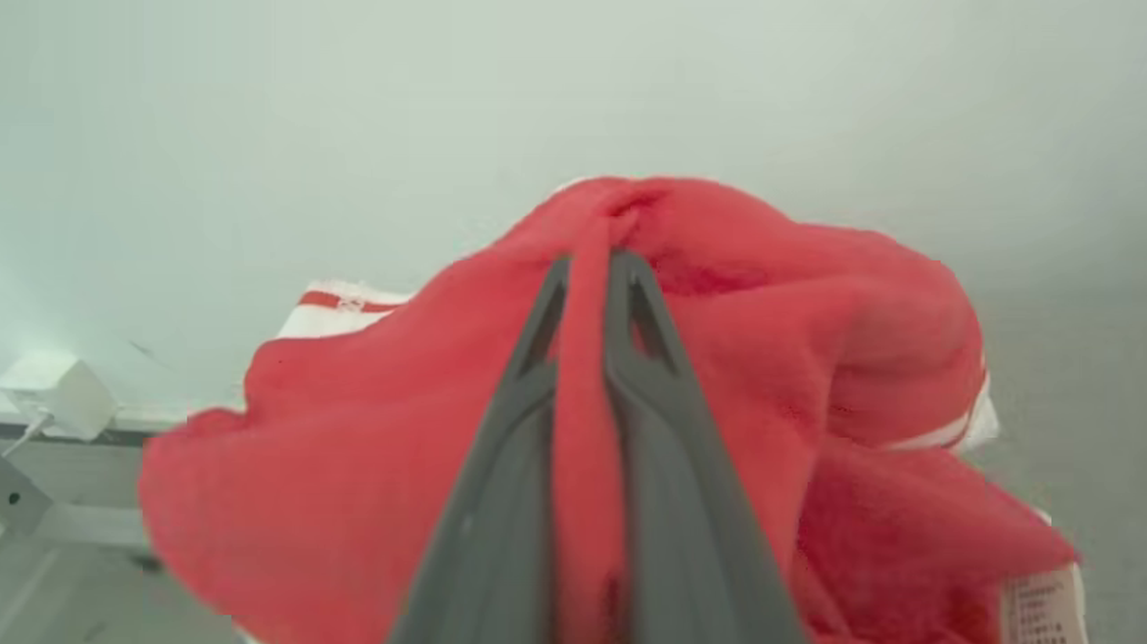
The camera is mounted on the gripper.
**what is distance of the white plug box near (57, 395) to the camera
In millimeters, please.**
approximately 713 millimeters

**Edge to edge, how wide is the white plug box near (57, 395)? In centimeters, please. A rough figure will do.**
approximately 12 centimeters

